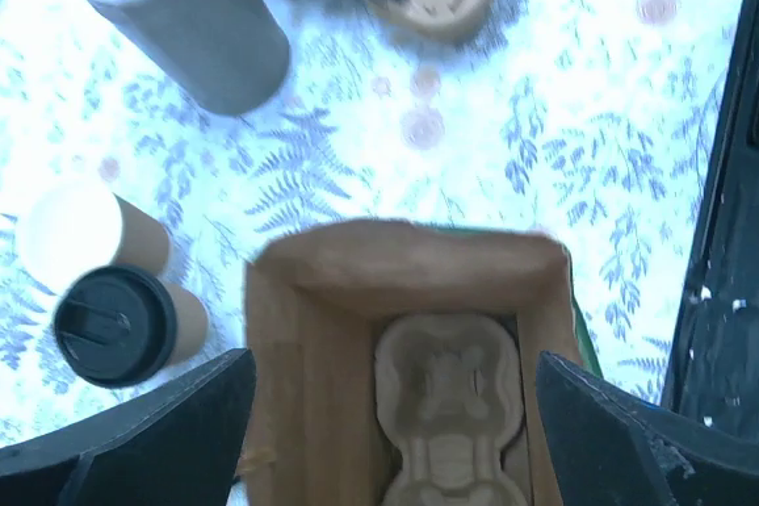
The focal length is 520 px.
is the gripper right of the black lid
yes
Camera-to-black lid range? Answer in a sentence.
The depth is 13.9 inches.
